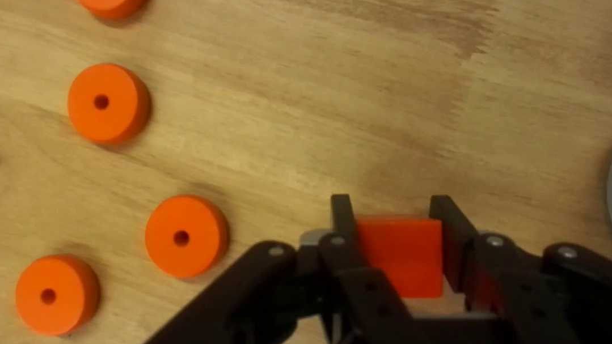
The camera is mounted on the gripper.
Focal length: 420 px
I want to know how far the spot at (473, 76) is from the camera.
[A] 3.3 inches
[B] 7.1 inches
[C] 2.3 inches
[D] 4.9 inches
[B] 7.1 inches
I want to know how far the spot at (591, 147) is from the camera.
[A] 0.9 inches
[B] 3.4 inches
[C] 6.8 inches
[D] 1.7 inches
[C] 6.8 inches
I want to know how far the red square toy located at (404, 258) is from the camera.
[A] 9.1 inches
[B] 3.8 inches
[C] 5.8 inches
[C] 5.8 inches
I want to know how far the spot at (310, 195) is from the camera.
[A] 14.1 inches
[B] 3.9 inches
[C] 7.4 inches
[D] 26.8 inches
[C] 7.4 inches
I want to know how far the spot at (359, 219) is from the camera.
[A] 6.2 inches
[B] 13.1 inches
[A] 6.2 inches
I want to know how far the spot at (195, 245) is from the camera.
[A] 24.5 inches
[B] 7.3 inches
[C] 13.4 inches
[B] 7.3 inches
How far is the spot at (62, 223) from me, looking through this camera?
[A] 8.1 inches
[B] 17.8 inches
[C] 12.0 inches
[A] 8.1 inches
